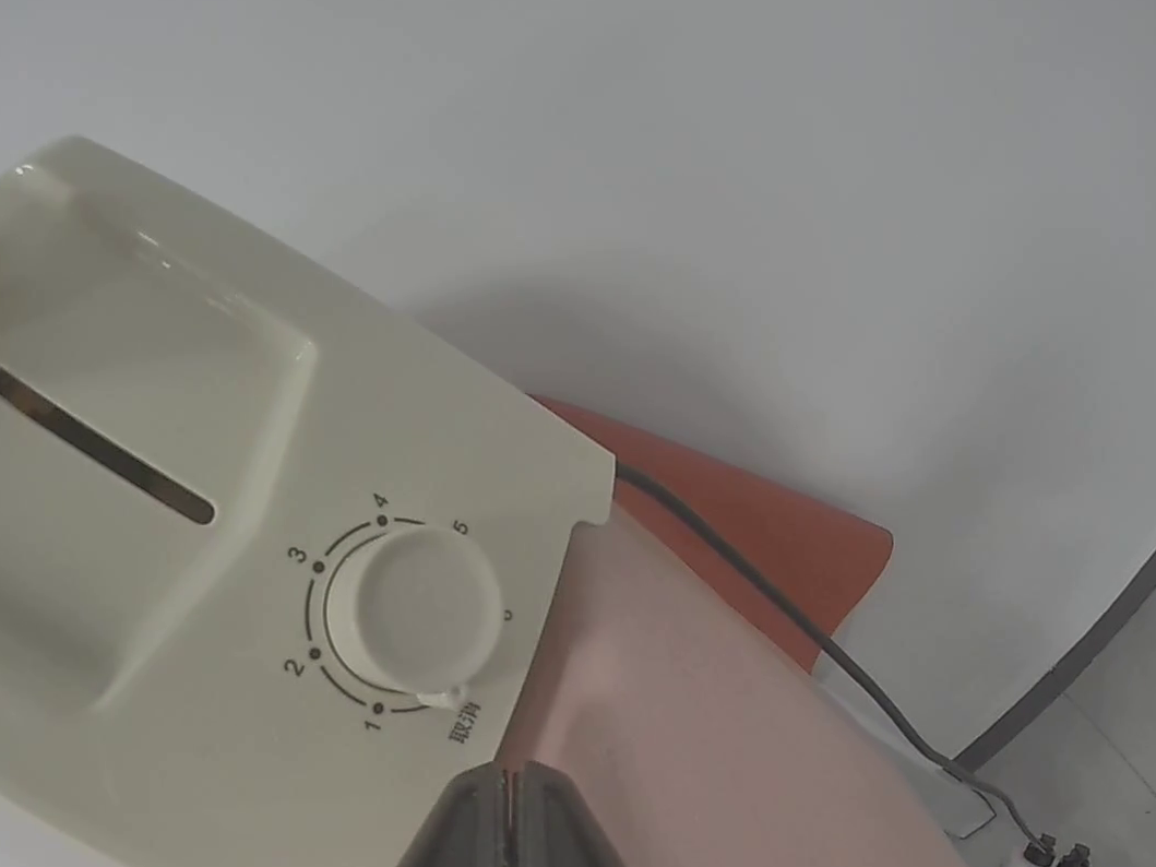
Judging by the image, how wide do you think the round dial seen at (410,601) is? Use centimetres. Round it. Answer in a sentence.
In reality, the round dial seen at (410,601) is 3 centimetres wide.
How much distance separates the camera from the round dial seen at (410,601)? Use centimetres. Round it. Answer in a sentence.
The round dial seen at (410,601) lies at roughly 9 centimetres from the camera.
